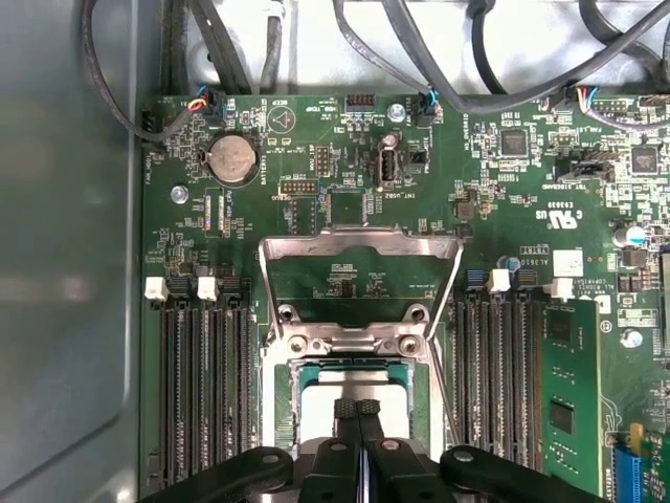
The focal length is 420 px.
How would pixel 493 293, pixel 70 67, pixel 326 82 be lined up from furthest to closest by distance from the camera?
pixel 326 82 → pixel 493 293 → pixel 70 67

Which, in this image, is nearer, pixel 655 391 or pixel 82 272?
pixel 82 272

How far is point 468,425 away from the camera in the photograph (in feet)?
0.571

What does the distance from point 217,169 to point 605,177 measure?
16.8 centimetres

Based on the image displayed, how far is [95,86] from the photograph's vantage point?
149 mm

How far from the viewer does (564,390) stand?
15.7 centimetres

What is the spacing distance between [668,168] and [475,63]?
0.097 metres

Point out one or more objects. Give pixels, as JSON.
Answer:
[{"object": "cpu cover", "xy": [362, 247]}]

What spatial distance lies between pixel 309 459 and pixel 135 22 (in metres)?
0.185

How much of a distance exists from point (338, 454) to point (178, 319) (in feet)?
0.319

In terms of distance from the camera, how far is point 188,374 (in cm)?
17.3

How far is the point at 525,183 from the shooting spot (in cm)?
18.1

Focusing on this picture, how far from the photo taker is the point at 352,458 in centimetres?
10.5

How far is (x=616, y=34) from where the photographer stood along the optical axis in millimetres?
170

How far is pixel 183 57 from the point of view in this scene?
0.649 feet

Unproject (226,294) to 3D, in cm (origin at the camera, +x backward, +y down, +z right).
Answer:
(-16.6, 1.5, -4.2)

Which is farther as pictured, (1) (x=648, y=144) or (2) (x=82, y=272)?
(1) (x=648, y=144)

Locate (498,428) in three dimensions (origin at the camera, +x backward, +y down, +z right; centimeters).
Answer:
(-17.3, 7.2, 7.0)
